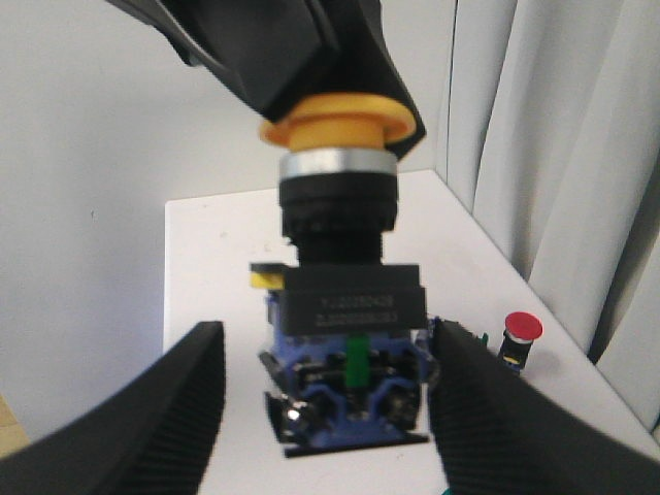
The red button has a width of 0.037 m.
